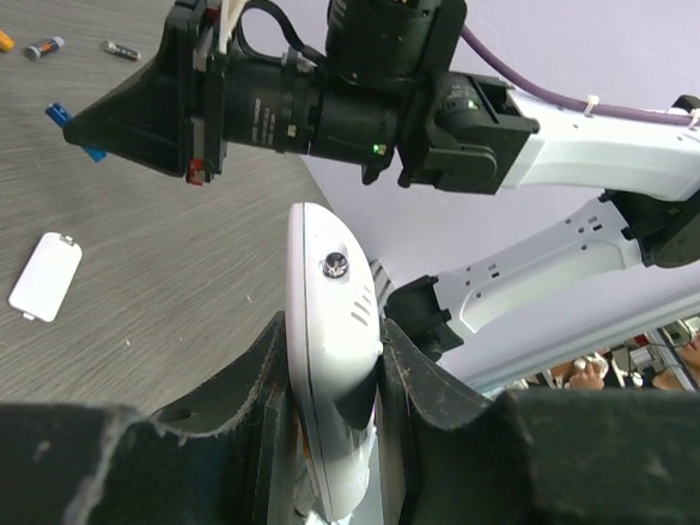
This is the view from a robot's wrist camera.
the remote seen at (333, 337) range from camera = 9 cm.
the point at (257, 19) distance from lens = 76 cm.
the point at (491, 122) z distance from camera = 29 cm.
